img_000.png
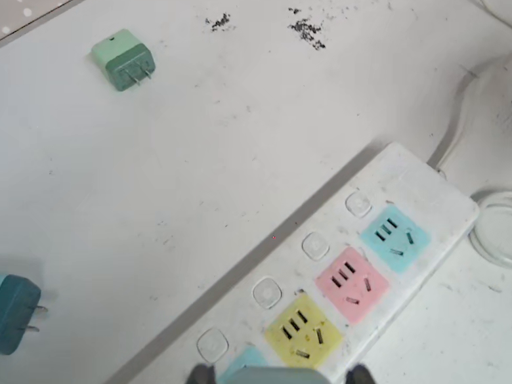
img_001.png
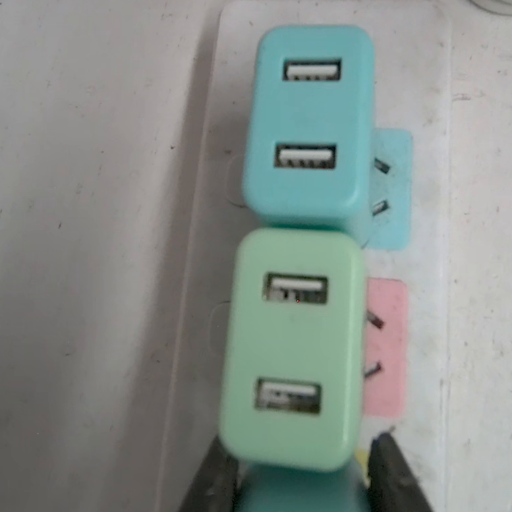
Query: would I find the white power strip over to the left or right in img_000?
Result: right
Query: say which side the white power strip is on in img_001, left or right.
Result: right
